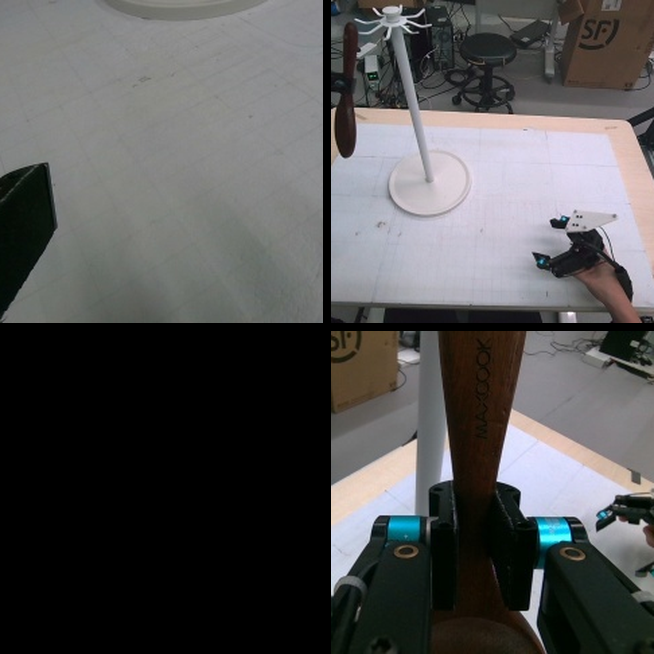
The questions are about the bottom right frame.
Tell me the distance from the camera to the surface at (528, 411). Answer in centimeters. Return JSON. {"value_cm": 214.2}
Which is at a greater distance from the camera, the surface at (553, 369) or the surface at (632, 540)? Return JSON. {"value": "surface at (553, 369)"}
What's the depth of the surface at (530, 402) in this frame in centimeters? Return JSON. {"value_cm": 222.9}
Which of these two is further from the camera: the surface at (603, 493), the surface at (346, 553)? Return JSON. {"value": "surface at (603, 493)"}
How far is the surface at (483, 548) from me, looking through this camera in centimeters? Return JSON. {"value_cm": 10.7}
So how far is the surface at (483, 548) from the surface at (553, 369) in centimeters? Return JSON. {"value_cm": 292.2}
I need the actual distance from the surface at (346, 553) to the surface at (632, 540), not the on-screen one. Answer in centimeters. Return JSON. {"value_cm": 53.2}
